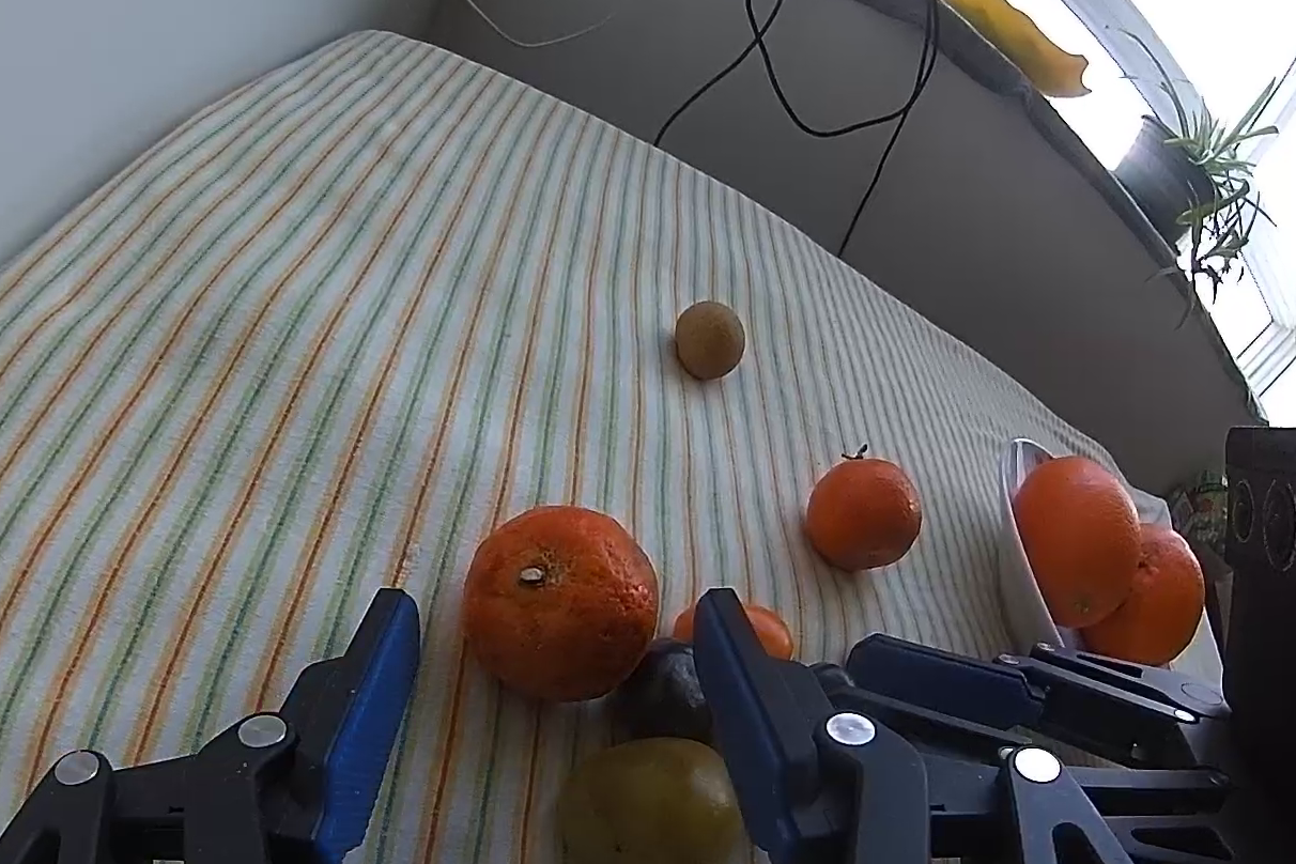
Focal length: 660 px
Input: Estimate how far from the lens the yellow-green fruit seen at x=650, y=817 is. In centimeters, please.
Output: 9.6 cm
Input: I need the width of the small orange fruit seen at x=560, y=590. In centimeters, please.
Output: 3.5 cm
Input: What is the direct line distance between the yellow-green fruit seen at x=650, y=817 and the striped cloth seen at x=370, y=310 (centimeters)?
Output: 14.0 cm
